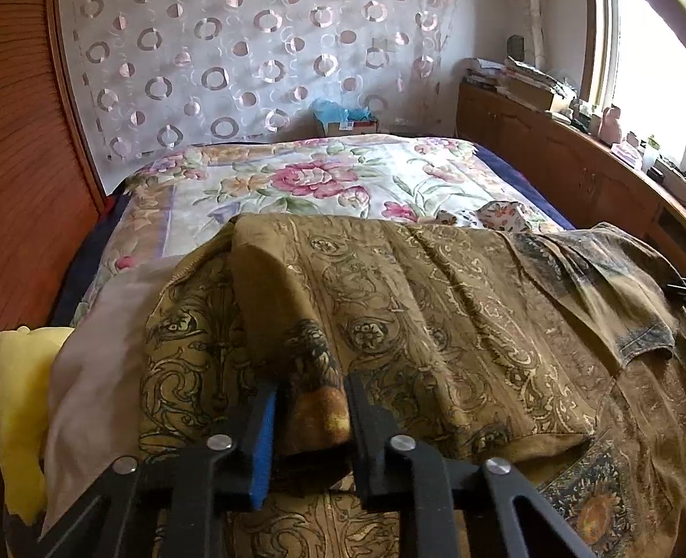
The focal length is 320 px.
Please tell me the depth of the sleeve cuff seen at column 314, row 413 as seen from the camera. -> 9.5 centimeters
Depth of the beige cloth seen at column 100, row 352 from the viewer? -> 12.4 centimeters
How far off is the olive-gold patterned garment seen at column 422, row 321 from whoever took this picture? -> 15.6 centimeters
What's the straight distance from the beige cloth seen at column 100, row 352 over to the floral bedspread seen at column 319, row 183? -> 80.6 centimeters
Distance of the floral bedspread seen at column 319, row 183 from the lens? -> 86.8 centimeters
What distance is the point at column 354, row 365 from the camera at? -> 13.5 centimeters
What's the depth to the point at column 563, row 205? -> 130.0 centimeters
